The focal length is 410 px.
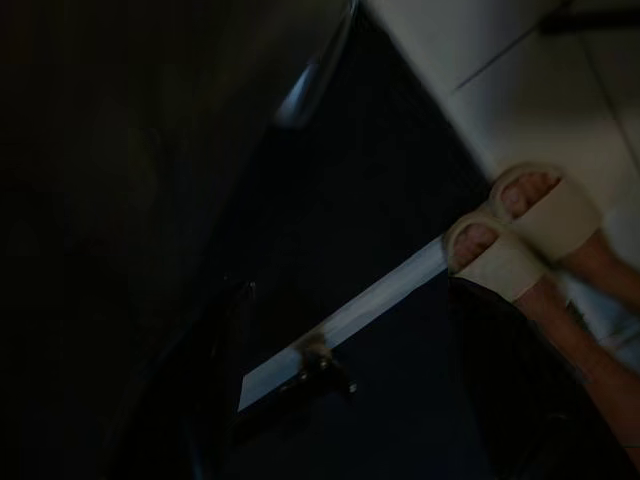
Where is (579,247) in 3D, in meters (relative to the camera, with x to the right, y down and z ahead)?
(0.333, 0.016, 0.517)

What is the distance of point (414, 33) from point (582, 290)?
1.441ft

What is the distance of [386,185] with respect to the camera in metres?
0.530

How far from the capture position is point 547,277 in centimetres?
54.3

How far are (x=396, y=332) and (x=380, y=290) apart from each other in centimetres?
7.5

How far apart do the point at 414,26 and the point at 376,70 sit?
0.064 m

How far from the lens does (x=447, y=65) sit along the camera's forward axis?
1.592 ft

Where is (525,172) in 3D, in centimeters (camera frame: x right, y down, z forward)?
(26.8, -8.2, 52.6)

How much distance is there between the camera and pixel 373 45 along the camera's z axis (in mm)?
466

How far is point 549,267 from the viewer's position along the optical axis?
55.8 centimetres

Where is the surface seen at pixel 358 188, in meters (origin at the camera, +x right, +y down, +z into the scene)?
(0.050, -0.061, 0.528)

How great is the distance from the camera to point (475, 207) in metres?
0.549

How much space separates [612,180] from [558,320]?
0.212m

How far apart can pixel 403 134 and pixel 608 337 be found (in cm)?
45.4

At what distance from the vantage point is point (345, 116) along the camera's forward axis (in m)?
0.492

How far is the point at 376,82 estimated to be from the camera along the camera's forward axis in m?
0.481

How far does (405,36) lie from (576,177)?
1.002 feet

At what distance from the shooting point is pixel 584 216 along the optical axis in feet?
1.694
